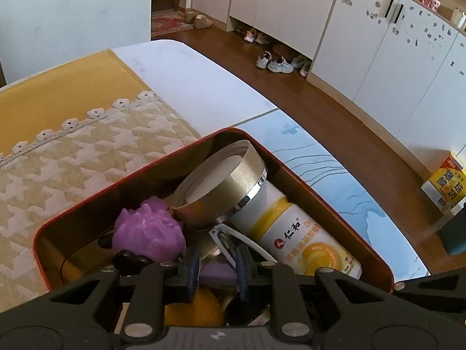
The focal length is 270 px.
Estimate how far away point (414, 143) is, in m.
1.371
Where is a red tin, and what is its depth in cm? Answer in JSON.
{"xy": [321, 209], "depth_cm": 18.4}
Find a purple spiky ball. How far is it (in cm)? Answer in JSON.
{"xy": [149, 232], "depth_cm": 16.2}
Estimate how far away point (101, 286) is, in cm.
7.9
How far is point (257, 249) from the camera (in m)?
0.169
